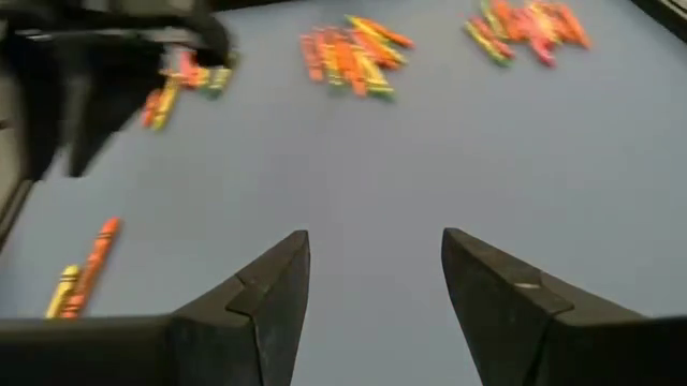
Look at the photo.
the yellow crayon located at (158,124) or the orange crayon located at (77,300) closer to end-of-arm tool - the orange crayon
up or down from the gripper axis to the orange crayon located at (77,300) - down
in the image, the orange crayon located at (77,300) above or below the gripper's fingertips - below
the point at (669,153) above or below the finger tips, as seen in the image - above
